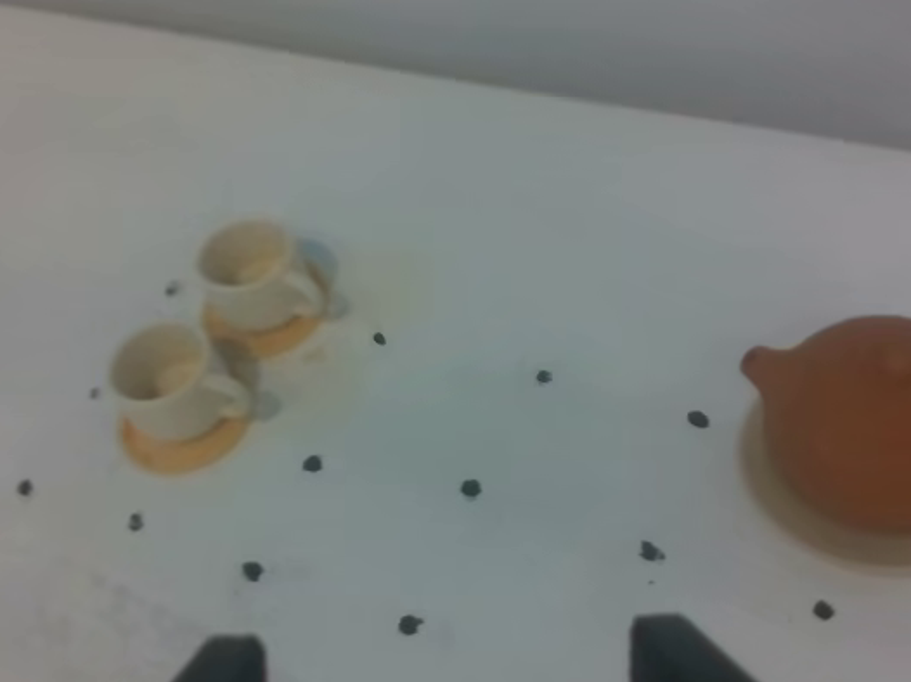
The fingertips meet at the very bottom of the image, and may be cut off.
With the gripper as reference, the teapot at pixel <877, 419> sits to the right.
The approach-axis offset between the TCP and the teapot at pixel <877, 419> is 25.6 cm.
